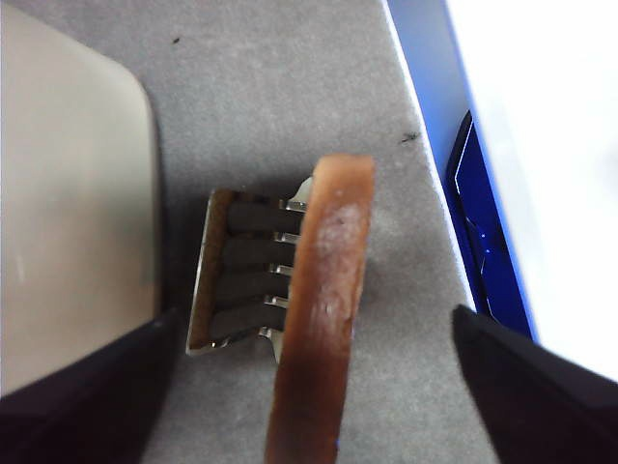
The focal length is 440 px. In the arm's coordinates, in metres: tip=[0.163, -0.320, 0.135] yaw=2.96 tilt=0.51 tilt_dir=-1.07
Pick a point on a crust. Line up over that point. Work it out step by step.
Crust: at (323, 309)
Spot straight below the gripper: (319, 338)
Gap right in the picture ≈ 0.007 m
Gap up in the picture ≈ 0.010 m
Picture right, in the arm's axes = (cos(yaw), sin(yaw)) = (cos(2.96), sin(2.96)) = (-0.984, 0.181)
Picture up, in the arm's axes = (-sin(yaw), cos(yaw)) = (-0.181, -0.984)
Move = gap right * picture right + gap up * picture up = 0.007 * (-0.984, 0.181) + 0.010 * (-0.181, -0.984) = (-0.009, -0.009) m
New position = tip + move = (0.163, -0.320) + (-0.009, -0.009) = (0.154, -0.329) m
Length of the move = sqrt((-0.009)^2 + (-0.009)^2) = 0.013 m
Lined up before the move (within 0.02 m)? 0.013 < 0.02, so yes
